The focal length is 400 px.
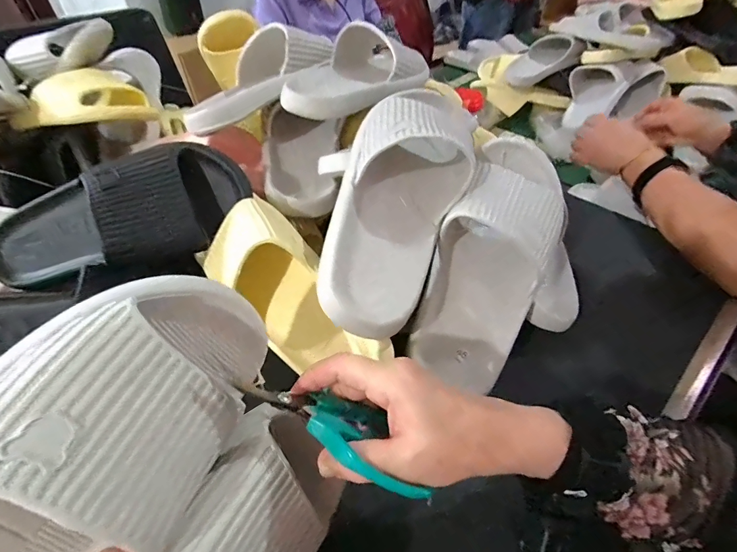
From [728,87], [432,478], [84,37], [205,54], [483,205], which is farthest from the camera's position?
[728,87]

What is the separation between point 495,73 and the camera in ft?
3.555

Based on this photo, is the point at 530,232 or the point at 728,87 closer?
the point at 530,232

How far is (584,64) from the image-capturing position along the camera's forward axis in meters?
0.959

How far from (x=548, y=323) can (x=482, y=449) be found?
22.2cm

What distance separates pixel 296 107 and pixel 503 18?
1.729 meters

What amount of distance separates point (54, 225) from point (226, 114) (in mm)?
229

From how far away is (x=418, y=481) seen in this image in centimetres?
21.8

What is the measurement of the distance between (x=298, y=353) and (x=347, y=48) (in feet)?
3.718

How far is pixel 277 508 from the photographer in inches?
9.26

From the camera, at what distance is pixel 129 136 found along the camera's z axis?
1.929 feet

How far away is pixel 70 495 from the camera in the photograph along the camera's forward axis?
164 millimetres

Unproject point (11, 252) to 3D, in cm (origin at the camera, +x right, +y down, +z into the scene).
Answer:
(-37.7, -2.5, 41.7)

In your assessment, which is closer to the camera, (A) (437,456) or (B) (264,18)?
(A) (437,456)

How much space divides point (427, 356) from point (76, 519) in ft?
0.899

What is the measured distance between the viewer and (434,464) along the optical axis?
0.733 feet

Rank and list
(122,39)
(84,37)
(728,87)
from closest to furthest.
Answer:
1. (84,37)
2. (728,87)
3. (122,39)

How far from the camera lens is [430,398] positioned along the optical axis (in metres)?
0.238

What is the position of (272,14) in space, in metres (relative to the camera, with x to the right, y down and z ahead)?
(-0.272, -0.739, 1.114)

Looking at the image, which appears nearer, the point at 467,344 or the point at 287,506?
the point at 287,506

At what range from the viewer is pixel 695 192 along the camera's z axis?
0.515 metres

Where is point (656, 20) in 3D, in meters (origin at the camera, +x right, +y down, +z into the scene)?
(0.787, -0.700, 1.080)

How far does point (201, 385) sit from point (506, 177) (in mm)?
330
